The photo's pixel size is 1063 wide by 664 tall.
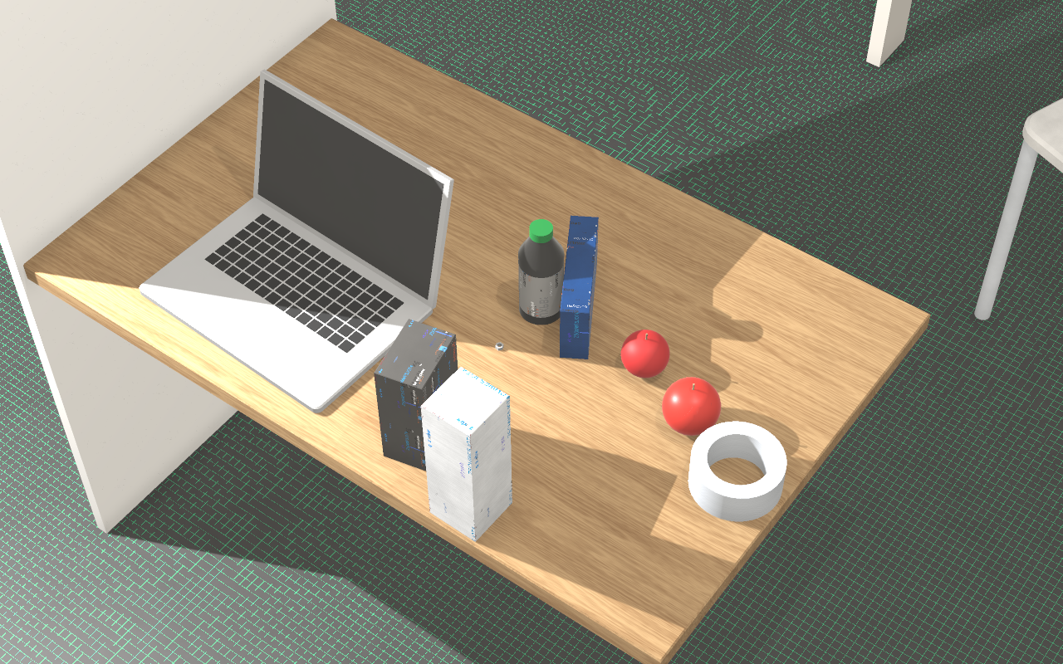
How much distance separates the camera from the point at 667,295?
2339 millimetres

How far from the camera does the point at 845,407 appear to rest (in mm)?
2213

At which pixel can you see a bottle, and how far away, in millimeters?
[541,275], 2231 millimeters

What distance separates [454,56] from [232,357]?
1506mm

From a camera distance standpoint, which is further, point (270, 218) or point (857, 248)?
point (857, 248)

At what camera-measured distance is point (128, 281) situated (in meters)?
2.36

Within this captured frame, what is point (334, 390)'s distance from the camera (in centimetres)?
222.0

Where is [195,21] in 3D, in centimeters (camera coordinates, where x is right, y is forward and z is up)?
(-47.0, 244.7, 43.5)

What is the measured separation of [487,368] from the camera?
2.26m

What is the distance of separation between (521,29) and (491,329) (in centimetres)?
152.3

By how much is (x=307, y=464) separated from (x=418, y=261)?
77.3 cm

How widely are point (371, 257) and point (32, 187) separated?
1.506 ft

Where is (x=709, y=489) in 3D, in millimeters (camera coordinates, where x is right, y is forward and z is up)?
(211, 2074, -187)

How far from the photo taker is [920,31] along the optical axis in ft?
12.06

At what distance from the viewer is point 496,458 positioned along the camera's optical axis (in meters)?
2.01

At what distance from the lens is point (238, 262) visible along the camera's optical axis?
236.3 cm

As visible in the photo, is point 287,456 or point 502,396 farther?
point 287,456

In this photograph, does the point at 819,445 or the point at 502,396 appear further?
the point at 819,445
